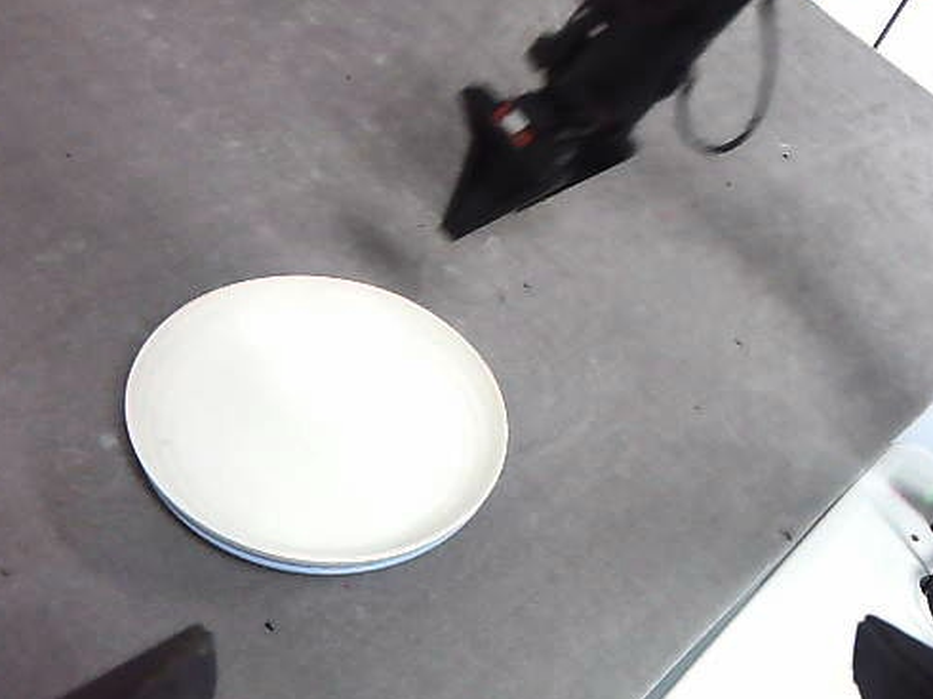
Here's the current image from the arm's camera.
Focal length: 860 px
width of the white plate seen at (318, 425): 0.207 m
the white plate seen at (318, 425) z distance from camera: 0.500 m
